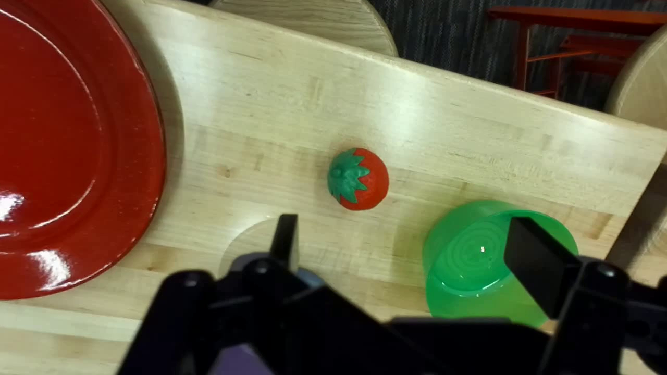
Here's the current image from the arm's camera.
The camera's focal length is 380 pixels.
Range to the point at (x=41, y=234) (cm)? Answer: 28.6 cm
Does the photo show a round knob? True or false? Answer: False
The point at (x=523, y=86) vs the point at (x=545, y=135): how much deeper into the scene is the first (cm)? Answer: 83.4 cm
